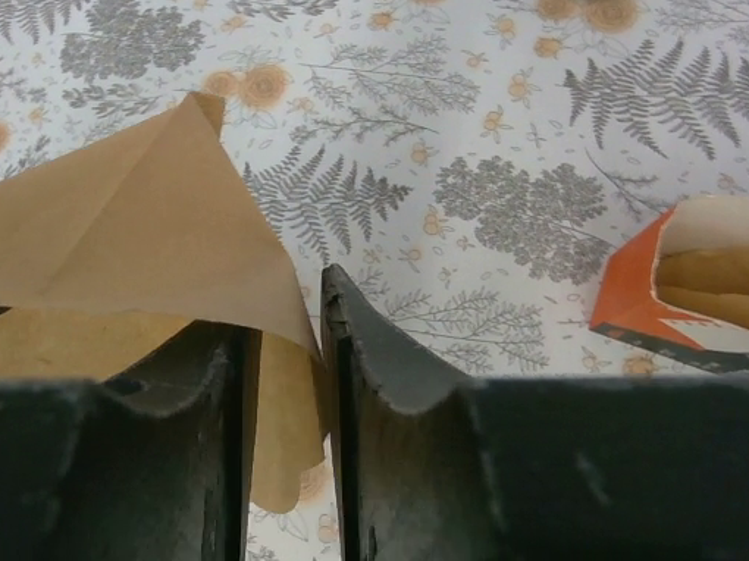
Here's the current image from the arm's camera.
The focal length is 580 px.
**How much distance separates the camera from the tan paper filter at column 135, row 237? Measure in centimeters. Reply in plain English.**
Its depth is about 12.1 centimeters.

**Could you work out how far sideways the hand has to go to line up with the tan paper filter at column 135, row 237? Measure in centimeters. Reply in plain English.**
3.2 centimeters left.

